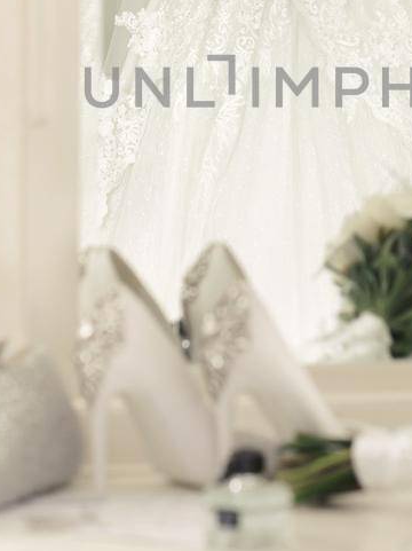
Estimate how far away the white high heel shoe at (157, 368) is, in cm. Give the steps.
Edge pixels: (88, 251), (211, 484)
Real span across the view: about 27.5 cm
Span in pixels = sqrt((211 - 88)^2 + (484 - 251)^2) = 263 px
Focal length: about 1600 px
Distance from the camera = focal length * real span / span in pixels = 1600 * 27.5 / 263 = 167.3 cm
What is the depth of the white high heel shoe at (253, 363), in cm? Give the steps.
Edge pixels: (214, 244), (334, 438)
Real span across the view: about 23.6 cm
Span in pixels = sqrt((334 - 214)^2 + (438 - 244)^2) = 228 px
Distance from the camera = focal length * real span / span in pixels = 1600 * 23.6 / 228 = 165.6 cm
